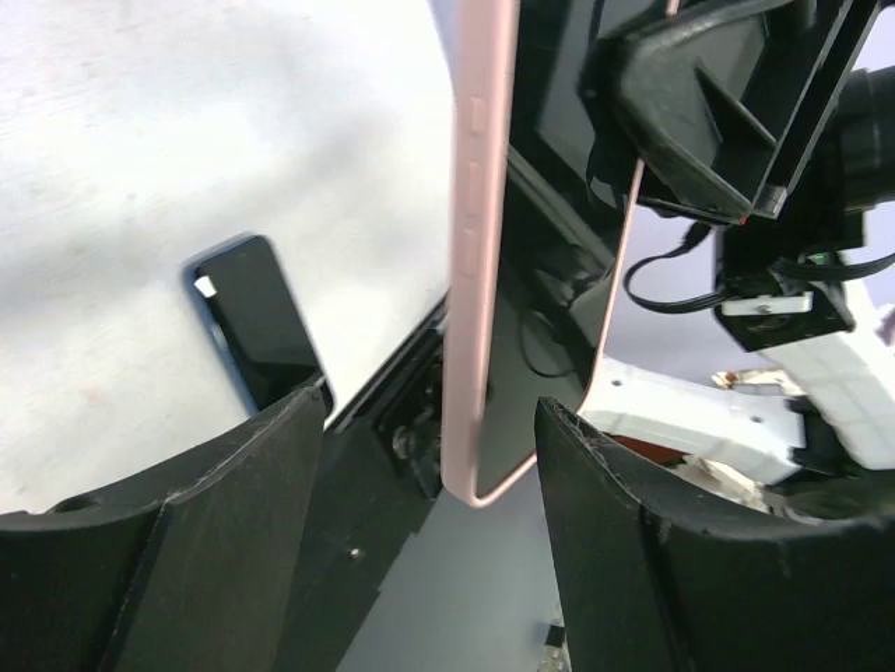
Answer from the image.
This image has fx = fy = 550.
### Under 100 mm from my fingertips to the phone at 238,283?
No.

